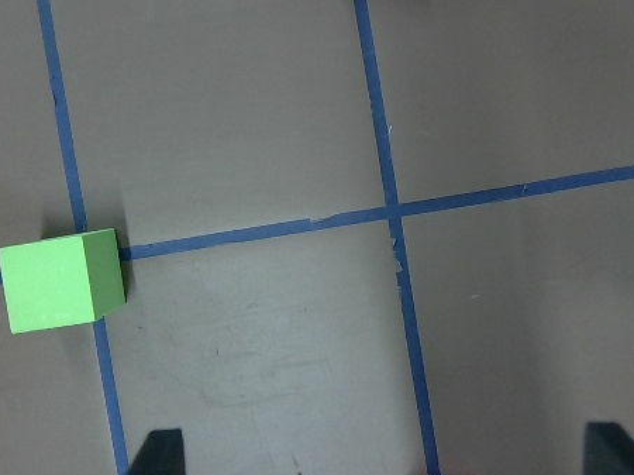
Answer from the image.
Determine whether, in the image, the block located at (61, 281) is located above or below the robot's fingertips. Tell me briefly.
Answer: The block located at (61, 281) appears above the robot's fingertips in the image.
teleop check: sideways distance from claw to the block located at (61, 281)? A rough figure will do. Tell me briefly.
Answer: Roughly 0.20 metres left.
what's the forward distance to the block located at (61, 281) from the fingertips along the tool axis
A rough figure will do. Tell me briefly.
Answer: 0.29 metres from the fingertips.
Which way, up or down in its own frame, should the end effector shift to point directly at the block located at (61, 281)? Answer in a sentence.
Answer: The gripper should go down.
